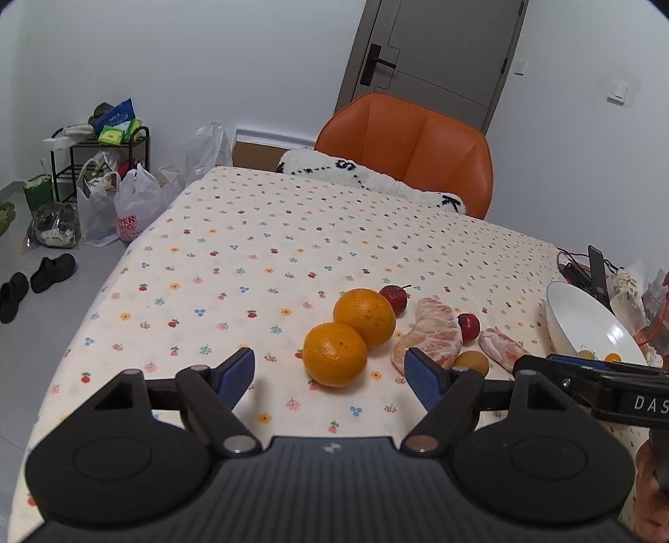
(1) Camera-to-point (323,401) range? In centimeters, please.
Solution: around 17.7 cm
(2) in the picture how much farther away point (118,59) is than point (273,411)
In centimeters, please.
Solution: around 91.4 cm
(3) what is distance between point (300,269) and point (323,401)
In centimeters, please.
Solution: around 12.9 cm
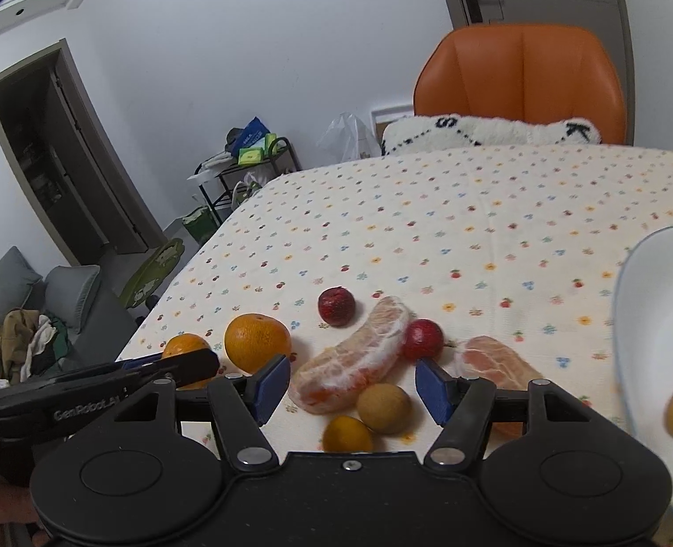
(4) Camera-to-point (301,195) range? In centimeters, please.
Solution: around 40.9 cm
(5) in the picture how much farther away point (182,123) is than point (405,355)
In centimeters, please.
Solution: around 171.5 cm
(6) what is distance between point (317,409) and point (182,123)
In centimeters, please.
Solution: around 228.8 cm
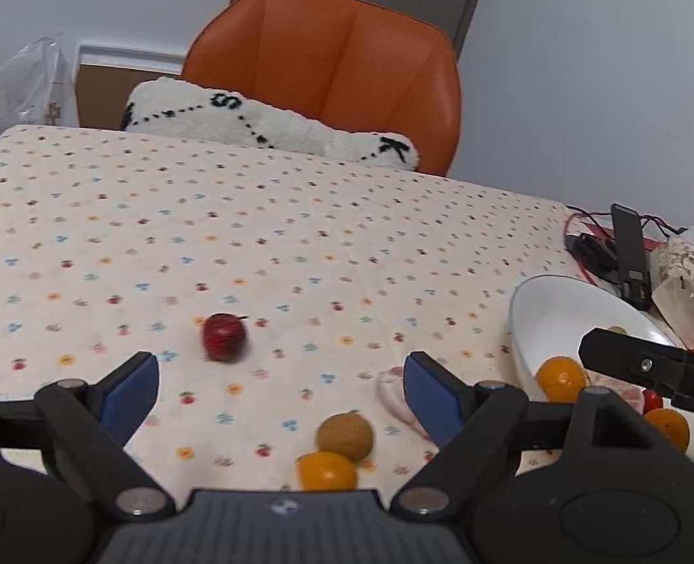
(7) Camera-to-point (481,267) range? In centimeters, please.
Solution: around 41.6 cm
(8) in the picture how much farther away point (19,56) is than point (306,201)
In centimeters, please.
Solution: around 63.2 cm
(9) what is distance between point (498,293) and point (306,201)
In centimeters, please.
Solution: around 18.7 cm
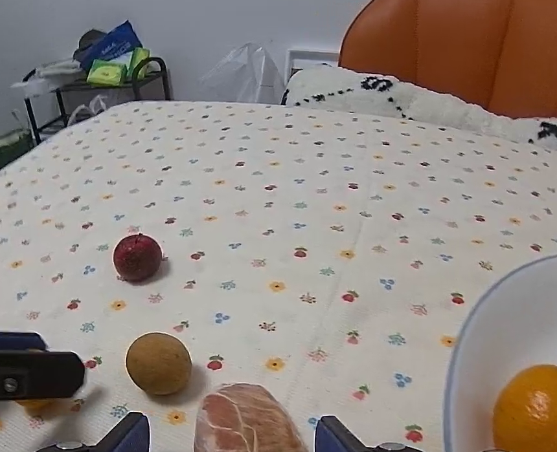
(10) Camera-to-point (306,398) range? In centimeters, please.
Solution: around 18.4 cm
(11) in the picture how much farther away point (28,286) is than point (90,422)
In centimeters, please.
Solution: around 7.6 cm
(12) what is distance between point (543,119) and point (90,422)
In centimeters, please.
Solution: around 64.2 cm
